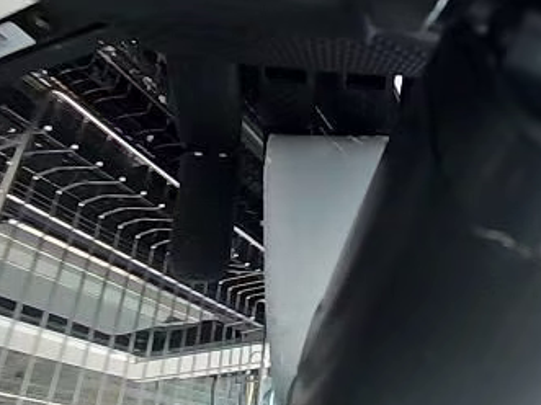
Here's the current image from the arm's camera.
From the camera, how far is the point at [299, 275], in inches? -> Roughly 4.6 in
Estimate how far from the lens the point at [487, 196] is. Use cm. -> Roughly 5.5 cm
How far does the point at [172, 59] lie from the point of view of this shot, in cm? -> Roughly 12.5 cm
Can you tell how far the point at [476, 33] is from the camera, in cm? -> Roughly 5.4 cm
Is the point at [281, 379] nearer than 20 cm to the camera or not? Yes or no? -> Yes
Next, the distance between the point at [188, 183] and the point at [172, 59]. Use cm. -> Roughly 4.0 cm
